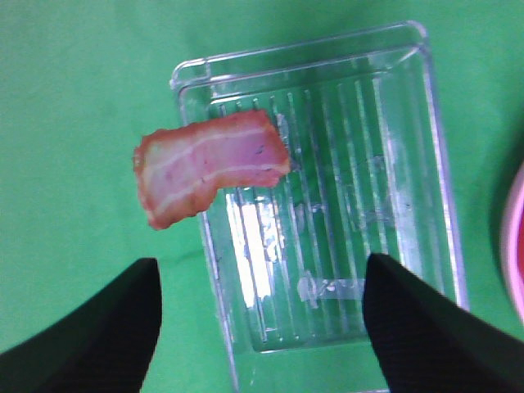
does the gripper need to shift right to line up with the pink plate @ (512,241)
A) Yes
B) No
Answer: A
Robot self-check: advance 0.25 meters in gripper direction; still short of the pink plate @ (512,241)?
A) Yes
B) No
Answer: B
